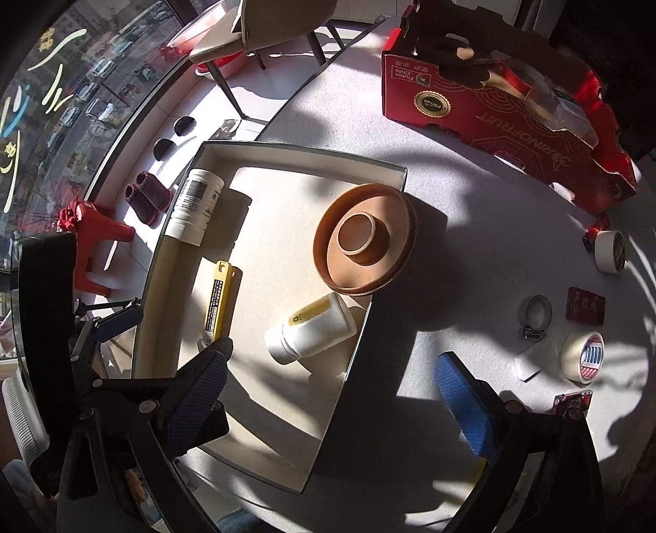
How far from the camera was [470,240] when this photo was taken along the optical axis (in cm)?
19.8

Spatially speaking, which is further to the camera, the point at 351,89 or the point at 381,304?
the point at 351,89

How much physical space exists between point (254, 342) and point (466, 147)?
283 mm

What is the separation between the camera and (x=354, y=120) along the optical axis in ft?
0.750

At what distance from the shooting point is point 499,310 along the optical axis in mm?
187

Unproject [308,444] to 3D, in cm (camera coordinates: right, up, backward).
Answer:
(-2.0, -14.9, -19.4)

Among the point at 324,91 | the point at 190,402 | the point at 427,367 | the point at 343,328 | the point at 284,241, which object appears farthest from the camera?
the point at 324,91

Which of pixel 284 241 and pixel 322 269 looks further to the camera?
pixel 284 241

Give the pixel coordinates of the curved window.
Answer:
(61, 82)

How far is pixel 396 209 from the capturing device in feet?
0.544

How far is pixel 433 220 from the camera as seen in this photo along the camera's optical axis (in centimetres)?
20.6

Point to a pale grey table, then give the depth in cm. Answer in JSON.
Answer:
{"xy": [471, 254], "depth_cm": 19.7}

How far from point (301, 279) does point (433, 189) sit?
0.145 metres

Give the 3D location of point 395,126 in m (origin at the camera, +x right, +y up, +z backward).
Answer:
(0.067, 0.160, -0.222)

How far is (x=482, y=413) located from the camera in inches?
2.60

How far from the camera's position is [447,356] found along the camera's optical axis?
10.2cm

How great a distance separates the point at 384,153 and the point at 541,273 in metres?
0.196

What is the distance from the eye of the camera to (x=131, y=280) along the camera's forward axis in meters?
0.896

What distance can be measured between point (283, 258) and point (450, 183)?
170 millimetres
